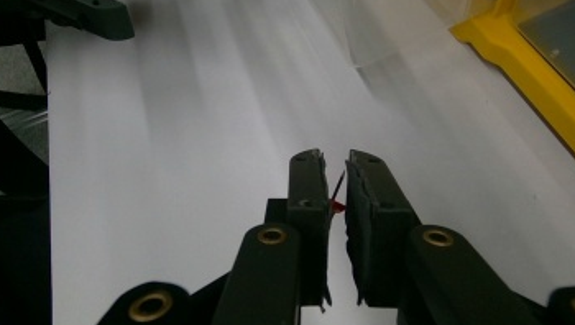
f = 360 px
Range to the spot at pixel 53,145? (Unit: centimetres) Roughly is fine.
Estimated at 25 cm.
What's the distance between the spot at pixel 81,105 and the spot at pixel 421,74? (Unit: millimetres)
I'd say 239 mm.
